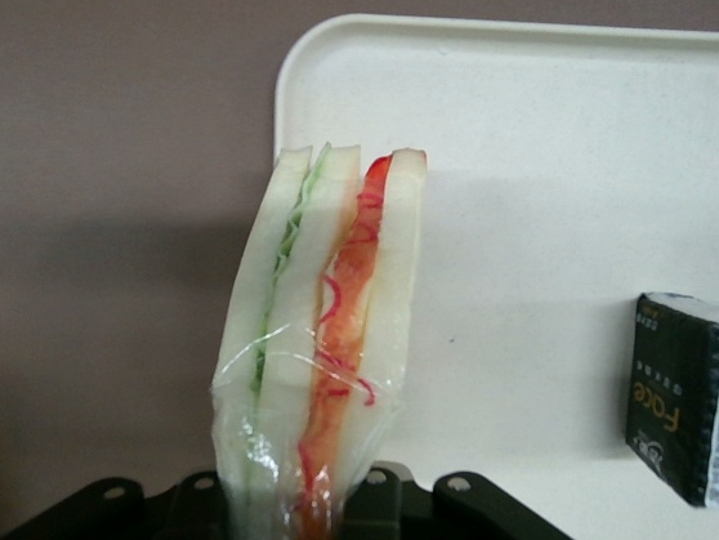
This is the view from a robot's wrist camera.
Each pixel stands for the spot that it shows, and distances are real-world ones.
- Between pixel (431, 361) and pixel (637, 57), how far is it?
- Approximately 16.1 cm.
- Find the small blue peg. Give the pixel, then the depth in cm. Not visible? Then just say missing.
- missing
- Distance between pixel (467, 56) and pixel (585, 388) please
- 16.1 cm or so.
- Okay, the sandwich versus pixel (603, 295): which one's closer to the camera? Not visible? Then just say missing.
- Should be the sandwich.
